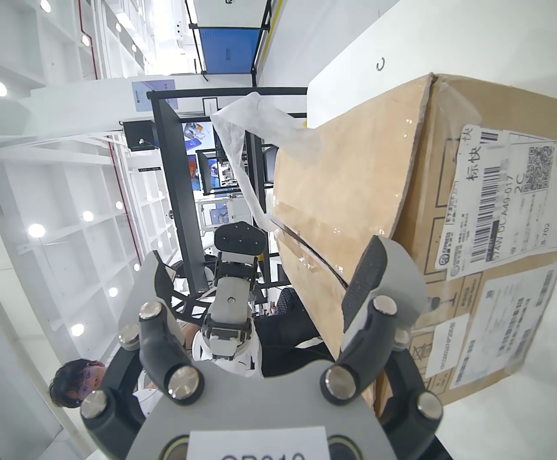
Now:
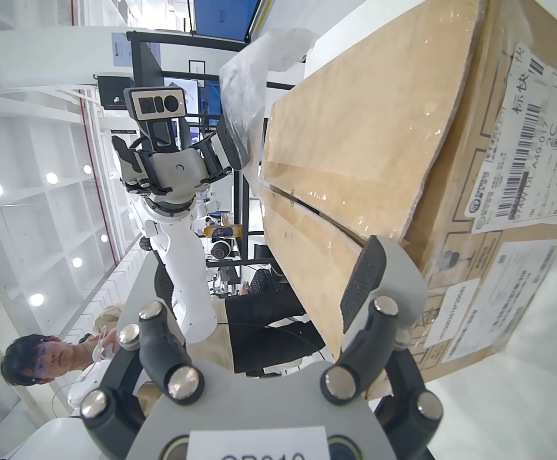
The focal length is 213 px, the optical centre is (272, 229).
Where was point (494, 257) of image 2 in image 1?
[480, 294]
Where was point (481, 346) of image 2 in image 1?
[490, 370]
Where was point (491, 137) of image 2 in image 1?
[448, 205]
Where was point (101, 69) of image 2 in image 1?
[125, 116]
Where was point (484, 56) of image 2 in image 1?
[428, 149]
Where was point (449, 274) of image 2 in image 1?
[434, 314]
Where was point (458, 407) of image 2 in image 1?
[484, 427]
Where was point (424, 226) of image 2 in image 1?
hidden
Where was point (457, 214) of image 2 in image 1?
[427, 269]
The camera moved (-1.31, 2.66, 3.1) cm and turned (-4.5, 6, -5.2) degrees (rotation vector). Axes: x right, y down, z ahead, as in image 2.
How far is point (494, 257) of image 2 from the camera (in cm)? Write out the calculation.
Same point in image 1: (480, 294)
Lens distortion: too large to triangulate
Depth by eye: about 11.6 cm
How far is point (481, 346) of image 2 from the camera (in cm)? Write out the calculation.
Same point in image 1: (490, 370)
Lens distortion: too large to triangulate
Depth by eye: about 15.8 cm
